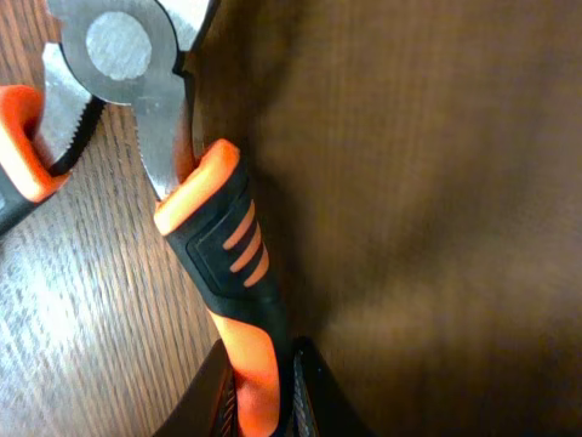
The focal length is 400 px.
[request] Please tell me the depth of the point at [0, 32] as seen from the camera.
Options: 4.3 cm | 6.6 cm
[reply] 6.6 cm
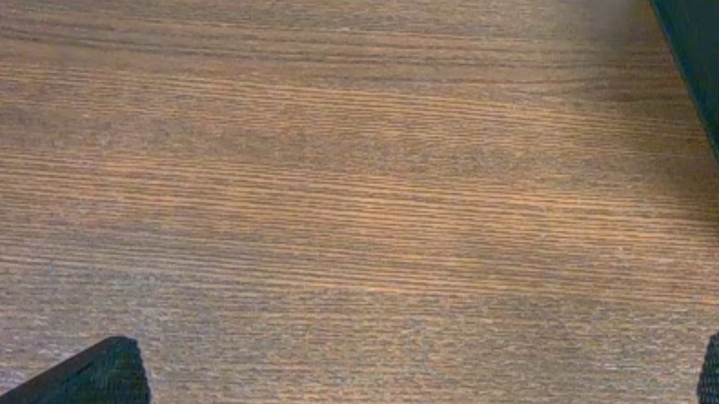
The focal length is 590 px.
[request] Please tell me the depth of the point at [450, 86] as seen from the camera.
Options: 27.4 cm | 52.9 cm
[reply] 27.4 cm
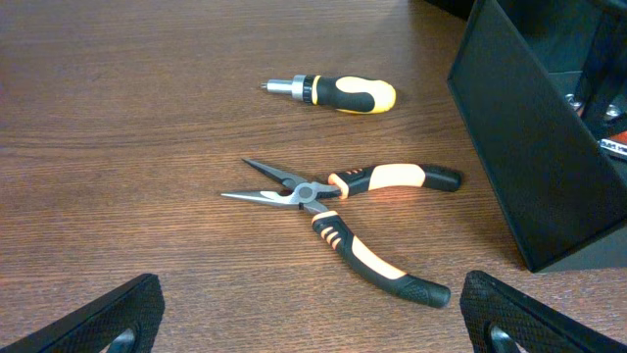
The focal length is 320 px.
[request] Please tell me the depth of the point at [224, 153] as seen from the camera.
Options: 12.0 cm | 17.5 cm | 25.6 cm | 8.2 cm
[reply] 25.6 cm
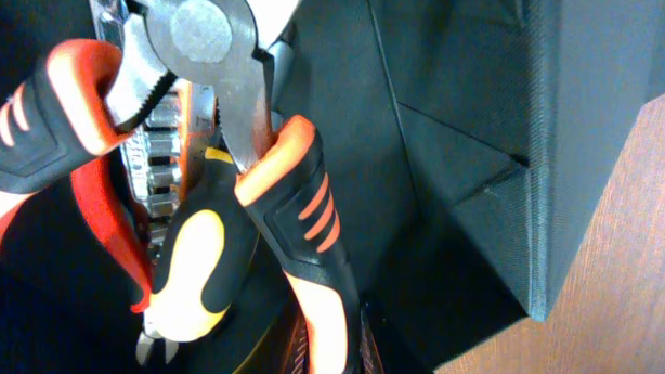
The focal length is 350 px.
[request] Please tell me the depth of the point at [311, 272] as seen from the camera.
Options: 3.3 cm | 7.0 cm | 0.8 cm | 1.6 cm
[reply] 7.0 cm
